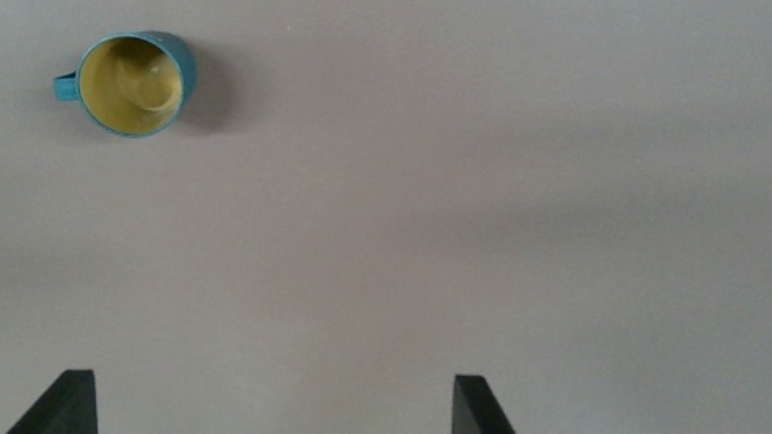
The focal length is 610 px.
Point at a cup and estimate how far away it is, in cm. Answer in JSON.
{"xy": [132, 80], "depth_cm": 56.1}
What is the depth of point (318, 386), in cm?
65.6
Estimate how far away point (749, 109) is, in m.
0.582
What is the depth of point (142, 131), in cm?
51.1
